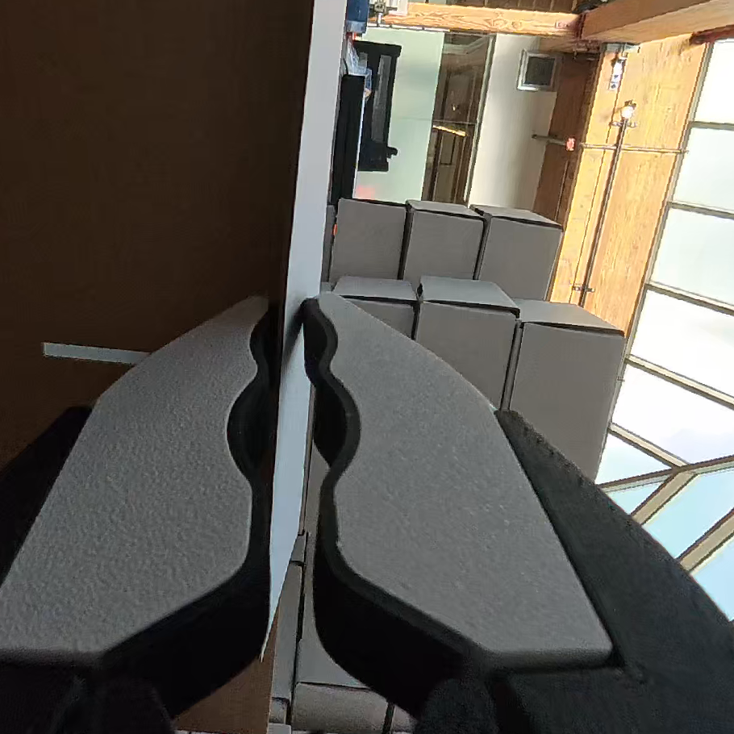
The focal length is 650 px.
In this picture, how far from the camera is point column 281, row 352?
0.123m
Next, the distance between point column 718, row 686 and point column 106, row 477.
0.069m
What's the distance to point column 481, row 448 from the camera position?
0.091m
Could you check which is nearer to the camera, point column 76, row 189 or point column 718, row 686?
point column 718, row 686
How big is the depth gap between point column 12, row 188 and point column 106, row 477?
0.067m
